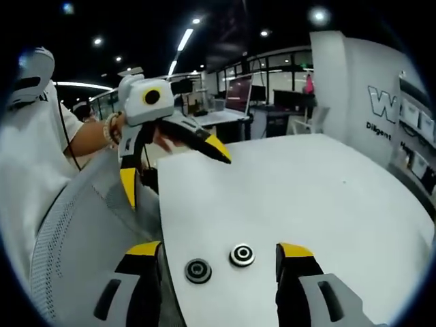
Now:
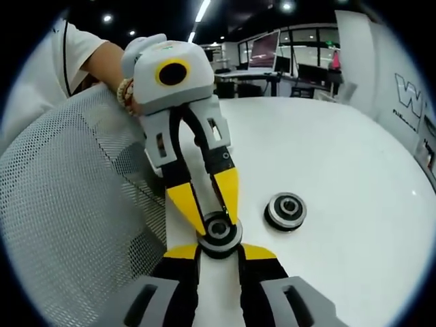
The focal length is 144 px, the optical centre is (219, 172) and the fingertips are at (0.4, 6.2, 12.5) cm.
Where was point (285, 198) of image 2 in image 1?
[241, 248]
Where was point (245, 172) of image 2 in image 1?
[214, 217]
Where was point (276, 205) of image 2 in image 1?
[235, 252]
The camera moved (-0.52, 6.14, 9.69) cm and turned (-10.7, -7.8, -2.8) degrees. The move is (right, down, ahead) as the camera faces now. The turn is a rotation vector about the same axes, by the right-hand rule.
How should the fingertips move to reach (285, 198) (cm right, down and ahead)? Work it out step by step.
Match in image 1: (241, 248)
Lens distortion: too large to triangulate
Depth by eye ≈ 13.6 cm
Right of the camera ≈ 6.8 cm
Down from the camera ≈ 2.7 cm
Offset = (right, down, depth) − fingertips = (6.8, 2.7, 13.6) − (0.4, 6.2, 12.5) = (6.4, -3.5, 1.1) cm
Between the fingers? no
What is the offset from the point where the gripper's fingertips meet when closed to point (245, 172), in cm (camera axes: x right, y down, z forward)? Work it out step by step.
Match in image 1: (214, 217)
Lens distortion: too large to triangulate
Depth by eye ≈ 20.1 cm
Right of the camera = (x − centre x) × depth ÷ focal length = (245 − 219) × 20.1 ÷ 144 = 3.6 cm
Down from the camera = (y − centre y) × depth ÷ focal length = (172 − 172) × 20.1 ÷ 144 = 0.0 cm
Offset = (right, down, depth) − fingertips = (3.6, 0.0, 20.1) − (0.4, 6.2, 12.5) = (3.2, -6.2, 7.6) cm
Between the fingers? no
